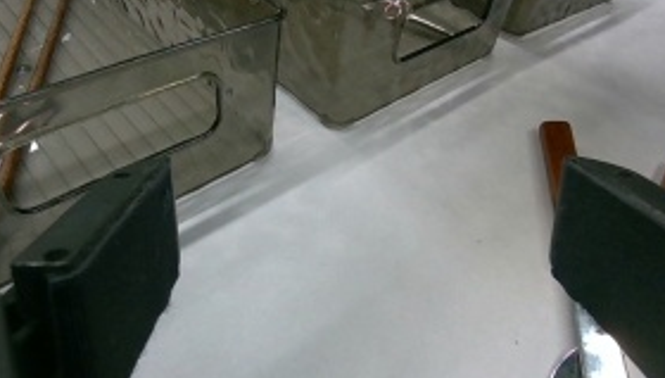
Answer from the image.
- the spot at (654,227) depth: 7.2 cm
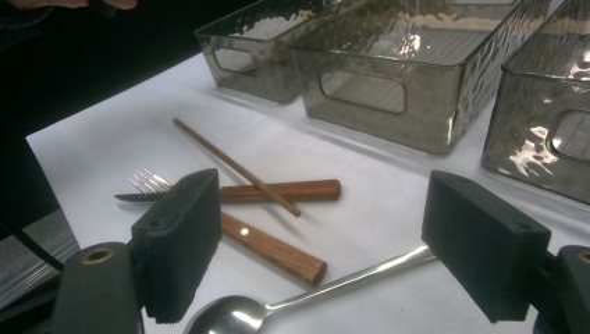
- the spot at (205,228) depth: 8.3 cm
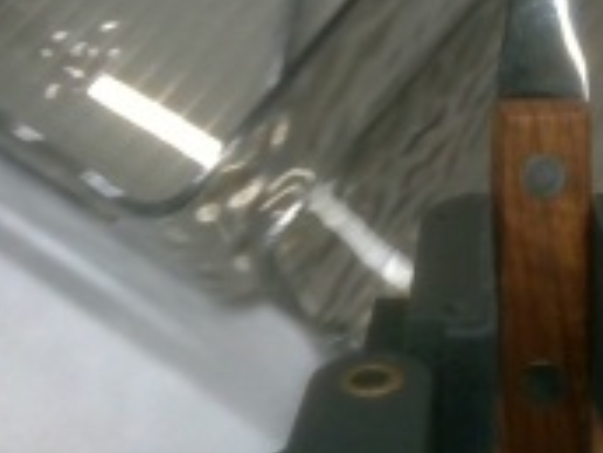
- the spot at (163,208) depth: 16.7 cm
